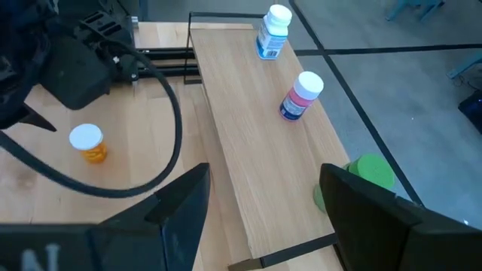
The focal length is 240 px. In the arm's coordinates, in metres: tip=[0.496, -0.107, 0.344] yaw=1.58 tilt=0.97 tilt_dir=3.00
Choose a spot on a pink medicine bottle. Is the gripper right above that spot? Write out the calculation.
Pink medicine bottle: at (303, 93)
Going straight down, the gripper lands at: (201, 262)
Gap right in the image ≈ 0.110 m
Gap up in the image ≈ 0.195 m
Image right, in the arm's axes = (cos(yaw), sin(yaw)) = (cos(1.58), sin(1.58)) = (-0.009, 1.000)
Image up, in the arm's axes = (-sin(yaw), cos(yaw)) = (-1.000, -0.009)
Move = gap right × image right + gap up × image up = 0.110 × (-0.009, 1.000) + 0.195 × (-1.000, -0.009) = (-0.196, 0.108) m
Target = tip + move = (0.496, -0.107) + (-0.196, 0.108) = (0.300, 0.001) m
Distance to move = √((-0.196)² + 0.108²) = 0.224 m
Lined up (within 0.02 m)? 0.224 ≥ 0.02, so no
